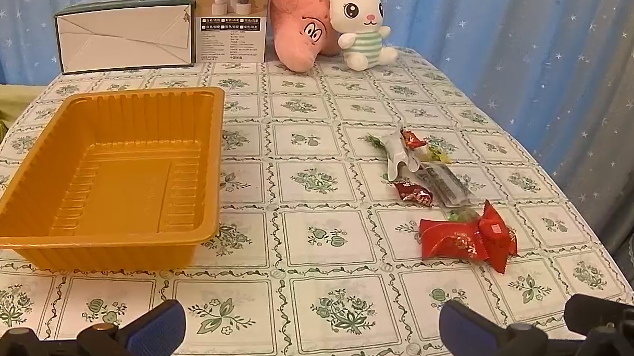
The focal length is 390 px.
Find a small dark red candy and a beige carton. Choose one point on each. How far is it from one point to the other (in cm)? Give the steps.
Small dark red candy: pixel (414, 192), depth ≈ 42.9 cm
Beige carton: pixel (231, 12), depth ≈ 63.7 cm
Gap across the image ≈ 43.0 cm
Depth gap = 63.7 - 42.9 = 20.8 cm
Distance = √(gap across the image² + depth gap²) = √(43.0² + 20.8²) = 47.8 cm
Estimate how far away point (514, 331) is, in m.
0.090
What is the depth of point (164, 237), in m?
0.272
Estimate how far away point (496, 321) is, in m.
0.323
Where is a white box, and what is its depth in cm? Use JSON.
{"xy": [125, 37], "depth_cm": 60.5}
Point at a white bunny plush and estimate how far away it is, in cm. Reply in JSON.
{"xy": [361, 21], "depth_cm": 66.0}
